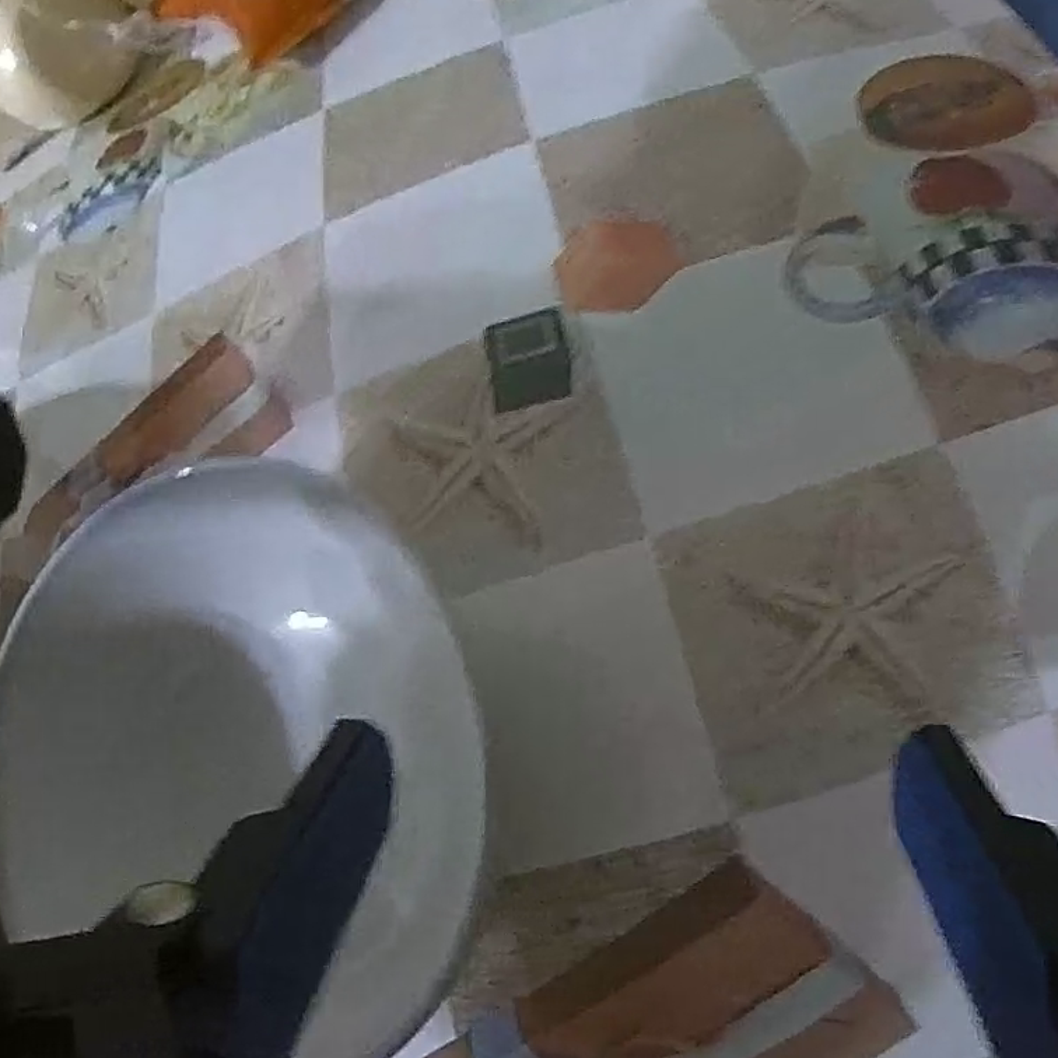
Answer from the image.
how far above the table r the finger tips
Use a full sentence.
The tool tip's height over the table is 0.036 m.
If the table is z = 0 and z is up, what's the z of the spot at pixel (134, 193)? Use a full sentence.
Measured up from the table, the spot at pixel (134, 193) is at 0.000 m.
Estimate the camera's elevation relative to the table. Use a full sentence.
The lens's height over the table is 0.168 m.
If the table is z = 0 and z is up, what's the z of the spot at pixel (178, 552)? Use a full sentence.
The spot at pixel (178, 552) is 0.043 m above the table.
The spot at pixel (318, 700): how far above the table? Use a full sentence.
Relative to the table, the height of the spot at pixel (318, 700) is 0.017 m.
